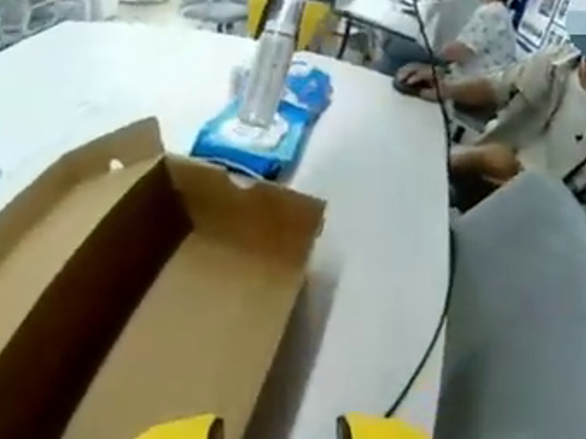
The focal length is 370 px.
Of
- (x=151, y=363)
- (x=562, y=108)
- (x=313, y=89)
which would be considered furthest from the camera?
(x=562, y=108)

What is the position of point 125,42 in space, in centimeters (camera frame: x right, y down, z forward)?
(-41.1, -45.5, 77.0)

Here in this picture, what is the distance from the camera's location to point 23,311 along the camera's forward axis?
0.181 metres

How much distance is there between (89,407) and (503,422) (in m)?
0.339

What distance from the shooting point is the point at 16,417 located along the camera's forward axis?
0.544 ft

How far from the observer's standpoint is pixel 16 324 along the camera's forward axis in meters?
0.174

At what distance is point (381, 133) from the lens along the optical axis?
597 mm

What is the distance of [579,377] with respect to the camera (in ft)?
0.670

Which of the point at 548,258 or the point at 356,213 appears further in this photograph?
the point at 356,213

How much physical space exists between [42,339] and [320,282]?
0.830 ft

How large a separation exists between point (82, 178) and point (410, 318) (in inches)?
15.10

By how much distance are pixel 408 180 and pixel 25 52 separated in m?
1.003

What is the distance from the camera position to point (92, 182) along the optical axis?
13.31 inches

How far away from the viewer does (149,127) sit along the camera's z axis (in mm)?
312

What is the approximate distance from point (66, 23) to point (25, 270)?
3.728 ft

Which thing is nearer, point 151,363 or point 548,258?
point 151,363

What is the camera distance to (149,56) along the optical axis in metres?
0.710

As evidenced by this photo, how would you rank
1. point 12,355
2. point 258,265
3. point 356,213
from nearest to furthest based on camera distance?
point 12,355 → point 258,265 → point 356,213

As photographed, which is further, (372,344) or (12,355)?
(372,344)

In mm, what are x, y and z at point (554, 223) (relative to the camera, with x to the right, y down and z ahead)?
(276, -3, 315)

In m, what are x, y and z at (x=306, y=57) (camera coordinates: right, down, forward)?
(0.035, -0.387, 0.813)

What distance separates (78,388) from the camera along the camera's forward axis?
228 mm

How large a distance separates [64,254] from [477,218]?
442 millimetres
